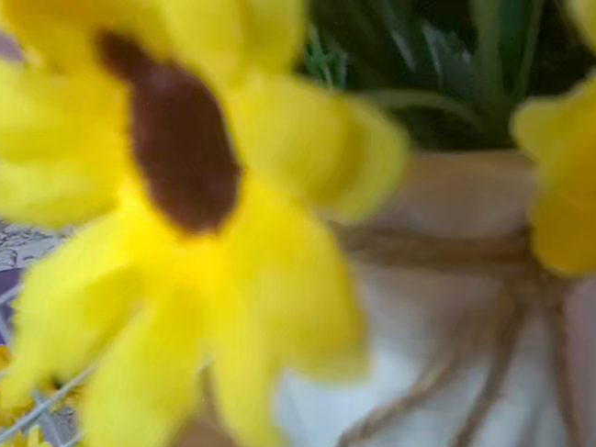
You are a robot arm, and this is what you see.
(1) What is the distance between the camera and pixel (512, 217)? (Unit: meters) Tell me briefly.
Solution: Depth: 0.071 meters.
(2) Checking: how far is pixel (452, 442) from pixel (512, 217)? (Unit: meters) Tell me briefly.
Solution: Somewhere around 0.036 meters.
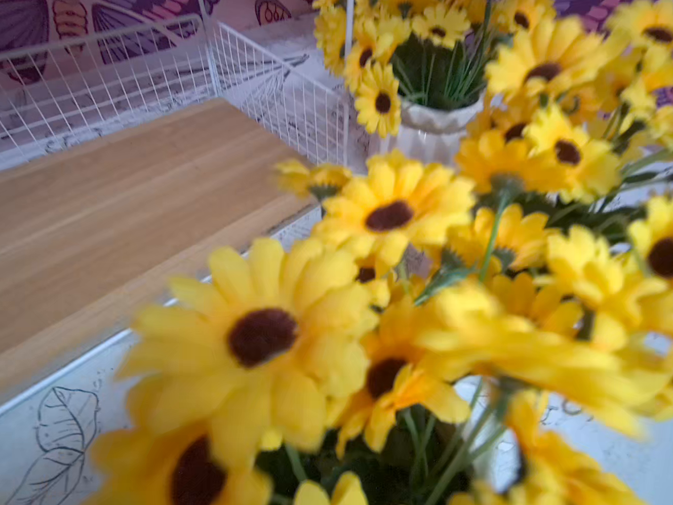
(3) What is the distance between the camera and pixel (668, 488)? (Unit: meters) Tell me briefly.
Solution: Depth: 0.170 meters.
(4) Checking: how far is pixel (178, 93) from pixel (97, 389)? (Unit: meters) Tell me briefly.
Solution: Somewhere around 0.323 meters.
